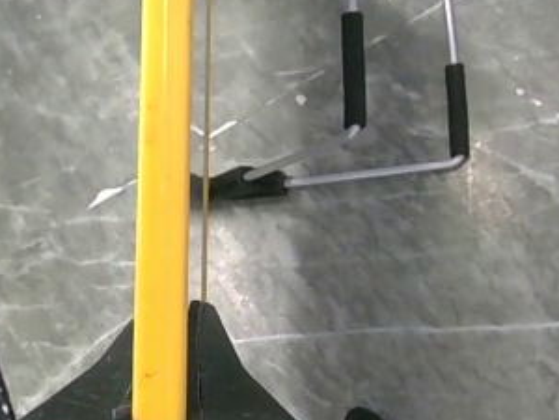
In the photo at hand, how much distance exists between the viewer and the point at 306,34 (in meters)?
0.452

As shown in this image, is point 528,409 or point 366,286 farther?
point 366,286

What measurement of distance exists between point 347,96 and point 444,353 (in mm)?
150

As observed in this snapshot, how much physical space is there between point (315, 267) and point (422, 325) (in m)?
0.066

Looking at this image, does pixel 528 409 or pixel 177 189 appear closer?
pixel 177 189

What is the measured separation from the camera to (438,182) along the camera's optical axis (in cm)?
41.3

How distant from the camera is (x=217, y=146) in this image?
1.486 feet

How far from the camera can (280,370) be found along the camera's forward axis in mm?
416

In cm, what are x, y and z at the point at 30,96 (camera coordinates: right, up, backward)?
(-17.5, 8.0, -50.1)

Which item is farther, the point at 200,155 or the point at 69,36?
the point at 69,36

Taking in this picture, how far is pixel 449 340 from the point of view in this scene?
395 millimetres

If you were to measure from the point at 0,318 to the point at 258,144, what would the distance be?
0.208 m

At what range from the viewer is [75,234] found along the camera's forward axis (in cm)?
47.1

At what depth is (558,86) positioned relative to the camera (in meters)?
0.406

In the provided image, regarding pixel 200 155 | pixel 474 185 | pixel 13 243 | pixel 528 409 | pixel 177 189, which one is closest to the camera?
pixel 177 189

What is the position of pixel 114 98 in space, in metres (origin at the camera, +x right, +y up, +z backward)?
(-0.110, 0.075, -0.481)

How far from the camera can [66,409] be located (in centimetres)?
8.8

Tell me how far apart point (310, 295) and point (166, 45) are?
34.0 centimetres

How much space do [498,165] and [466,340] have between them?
0.312ft

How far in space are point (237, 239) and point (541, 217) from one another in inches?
6.58

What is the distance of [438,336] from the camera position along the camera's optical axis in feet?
1.303

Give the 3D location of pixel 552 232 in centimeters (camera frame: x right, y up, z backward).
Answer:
(14.0, -1.2, -39.3)

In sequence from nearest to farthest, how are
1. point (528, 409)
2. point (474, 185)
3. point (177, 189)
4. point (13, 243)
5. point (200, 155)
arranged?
point (177, 189) < point (528, 409) < point (474, 185) < point (200, 155) < point (13, 243)
